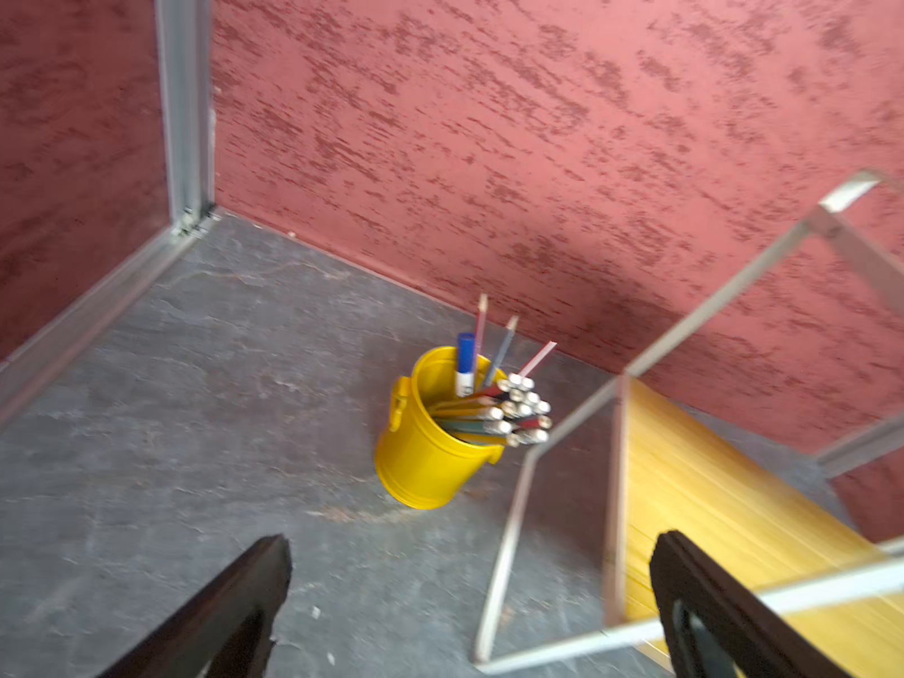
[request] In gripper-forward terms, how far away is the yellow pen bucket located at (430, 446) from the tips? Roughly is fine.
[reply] Roughly 0.17 m.
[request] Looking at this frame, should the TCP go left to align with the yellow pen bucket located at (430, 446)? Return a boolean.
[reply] True
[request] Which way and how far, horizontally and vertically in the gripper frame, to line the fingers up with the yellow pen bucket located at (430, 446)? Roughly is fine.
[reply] Left by 0.03 m; down by 0.12 m.
